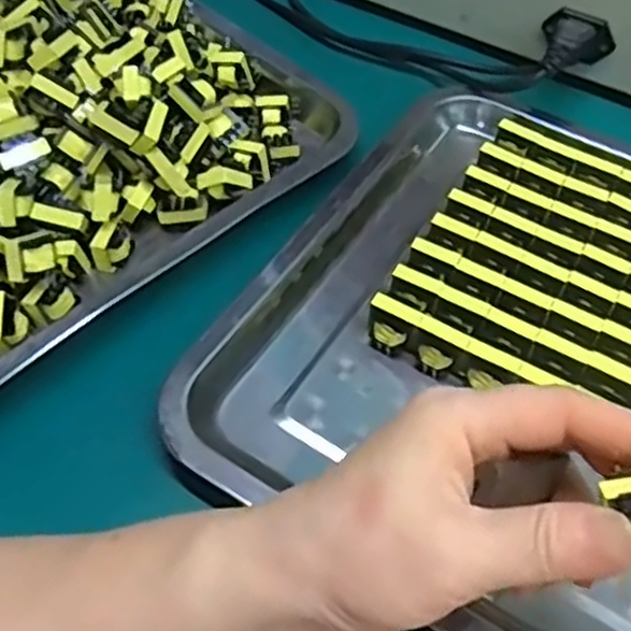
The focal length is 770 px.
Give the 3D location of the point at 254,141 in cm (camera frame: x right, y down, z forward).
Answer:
(-3.4, -9.9, 42.9)

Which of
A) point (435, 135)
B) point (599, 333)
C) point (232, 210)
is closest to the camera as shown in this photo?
point (599, 333)

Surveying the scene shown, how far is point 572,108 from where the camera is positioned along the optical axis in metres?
0.501

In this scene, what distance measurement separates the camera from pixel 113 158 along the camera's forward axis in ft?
1.310

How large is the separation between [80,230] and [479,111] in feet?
0.787

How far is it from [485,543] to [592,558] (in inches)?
1.12

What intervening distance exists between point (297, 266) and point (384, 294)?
4.8cm

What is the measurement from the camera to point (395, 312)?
36.2 centimetres

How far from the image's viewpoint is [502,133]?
0.441 metres

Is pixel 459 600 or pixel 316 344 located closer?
pixel 459 600

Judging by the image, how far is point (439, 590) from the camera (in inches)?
8.37

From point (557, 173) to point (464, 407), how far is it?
8.94 inches

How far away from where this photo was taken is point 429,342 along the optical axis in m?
0.362

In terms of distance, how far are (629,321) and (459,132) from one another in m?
0.160

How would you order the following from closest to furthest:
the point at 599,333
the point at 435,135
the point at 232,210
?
the point at 599,333
the point at 232,210
the point at 435,135

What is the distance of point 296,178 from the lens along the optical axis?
418 mm

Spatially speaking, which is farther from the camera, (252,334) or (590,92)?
(590,92)

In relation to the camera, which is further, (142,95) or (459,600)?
(142,95)

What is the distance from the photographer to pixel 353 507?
22.3 cm

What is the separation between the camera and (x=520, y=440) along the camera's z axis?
0.233m

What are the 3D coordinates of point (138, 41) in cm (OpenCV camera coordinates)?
(-10.6, -16.5, 45.3)

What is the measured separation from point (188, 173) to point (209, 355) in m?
0.109

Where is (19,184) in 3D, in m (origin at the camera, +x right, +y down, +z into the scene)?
(-0.143, -0.065, 0.376)
